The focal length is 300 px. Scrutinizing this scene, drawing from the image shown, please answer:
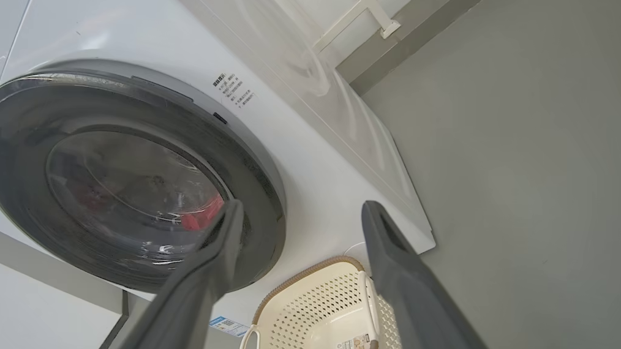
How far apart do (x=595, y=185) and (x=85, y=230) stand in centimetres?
88.9

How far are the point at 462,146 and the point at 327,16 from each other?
877mm

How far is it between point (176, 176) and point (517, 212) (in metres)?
0.63

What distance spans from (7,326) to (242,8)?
2129 millimetres

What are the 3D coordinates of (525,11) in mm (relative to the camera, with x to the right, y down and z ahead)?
(596, -452, 863)

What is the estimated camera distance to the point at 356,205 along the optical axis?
512 millimetres

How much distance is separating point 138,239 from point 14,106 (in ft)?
1.11

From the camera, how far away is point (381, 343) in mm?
431

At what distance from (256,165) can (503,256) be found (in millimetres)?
445

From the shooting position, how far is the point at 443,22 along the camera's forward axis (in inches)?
43.42

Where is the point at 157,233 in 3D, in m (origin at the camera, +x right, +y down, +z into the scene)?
(-0.333, 0.128, 0.626)

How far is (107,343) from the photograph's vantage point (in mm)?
1604

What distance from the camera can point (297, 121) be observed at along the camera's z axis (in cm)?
41.2

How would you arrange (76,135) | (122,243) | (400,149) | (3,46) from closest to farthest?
(3,46) < (76,135) < (122,243) < (400,149)

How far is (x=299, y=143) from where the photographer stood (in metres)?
0.43

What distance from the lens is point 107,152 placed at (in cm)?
48.5

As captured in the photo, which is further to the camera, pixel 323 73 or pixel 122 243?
pixel 323 73

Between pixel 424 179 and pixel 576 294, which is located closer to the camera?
pixel 576 294

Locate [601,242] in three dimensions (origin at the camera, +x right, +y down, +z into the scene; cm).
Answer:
(41.8, 9.8, 43.7)

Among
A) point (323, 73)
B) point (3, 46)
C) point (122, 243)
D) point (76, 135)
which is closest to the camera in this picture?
point (3, 46)

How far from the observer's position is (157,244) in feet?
1.98

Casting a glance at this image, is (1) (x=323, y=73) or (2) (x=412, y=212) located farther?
(1) (x=323, y=73)

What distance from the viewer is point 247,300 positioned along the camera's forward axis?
70.0cm
